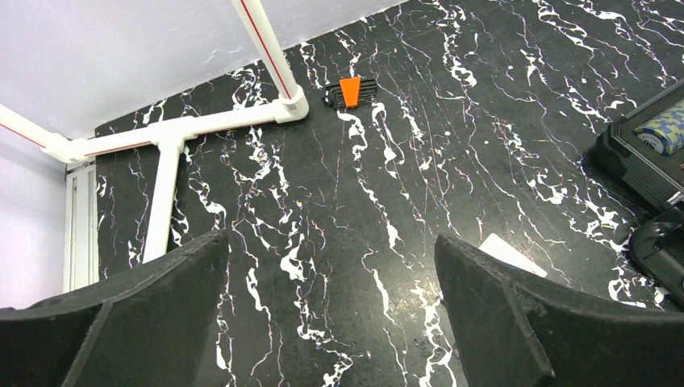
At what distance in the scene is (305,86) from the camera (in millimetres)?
529

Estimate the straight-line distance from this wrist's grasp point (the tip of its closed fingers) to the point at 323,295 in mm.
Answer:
268

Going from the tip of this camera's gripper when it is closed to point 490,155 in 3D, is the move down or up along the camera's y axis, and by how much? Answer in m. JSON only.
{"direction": "up", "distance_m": 0.069}

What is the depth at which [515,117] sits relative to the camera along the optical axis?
0.444 metres

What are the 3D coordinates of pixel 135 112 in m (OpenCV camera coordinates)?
(-0.331, -0.140, 0.574)

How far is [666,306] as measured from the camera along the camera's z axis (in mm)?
335

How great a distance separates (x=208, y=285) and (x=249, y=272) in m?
0.311

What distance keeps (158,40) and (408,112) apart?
1.214 ft

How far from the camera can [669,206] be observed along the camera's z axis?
331 millimetres

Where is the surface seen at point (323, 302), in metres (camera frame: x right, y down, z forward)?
(-0.014, 0.120, 0.396)

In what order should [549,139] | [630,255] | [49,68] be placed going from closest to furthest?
[630,255], [549,139], [49,68]

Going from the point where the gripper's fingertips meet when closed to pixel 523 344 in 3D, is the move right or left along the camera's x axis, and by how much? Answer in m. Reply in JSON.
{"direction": "right", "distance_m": 0.045}

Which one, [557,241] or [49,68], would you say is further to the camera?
[49,68]

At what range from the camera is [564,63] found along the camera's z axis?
0.463 m

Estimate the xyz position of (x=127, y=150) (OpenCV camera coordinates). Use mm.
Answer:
(-327, -73, 542)

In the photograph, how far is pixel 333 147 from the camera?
0.476 metres

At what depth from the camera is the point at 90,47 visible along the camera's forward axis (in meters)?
0.472

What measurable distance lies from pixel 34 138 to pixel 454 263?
0.604m

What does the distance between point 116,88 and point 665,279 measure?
732 millimetres

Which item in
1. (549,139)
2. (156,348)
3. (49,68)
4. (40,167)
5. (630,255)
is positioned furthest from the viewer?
(40,167)

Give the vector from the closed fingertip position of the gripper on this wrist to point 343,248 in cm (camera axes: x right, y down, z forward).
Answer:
(1.1, 4.4, 26.8)

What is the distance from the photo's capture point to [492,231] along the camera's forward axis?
15.49 inches

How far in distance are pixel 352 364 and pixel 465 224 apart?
20.0 centimetres

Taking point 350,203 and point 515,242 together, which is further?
point 350,203

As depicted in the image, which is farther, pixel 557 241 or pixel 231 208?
pixel 231 208

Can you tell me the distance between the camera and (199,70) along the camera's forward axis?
0.555 meters

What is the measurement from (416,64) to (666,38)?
31.8 centimetres
